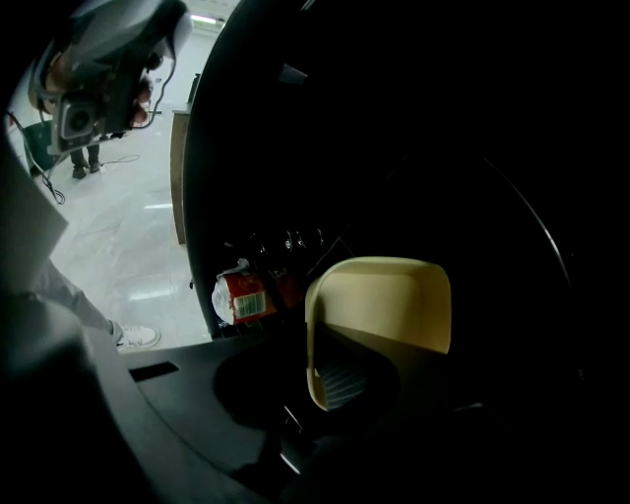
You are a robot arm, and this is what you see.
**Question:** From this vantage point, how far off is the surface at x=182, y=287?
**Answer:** Approximately 69.0 centimeters.

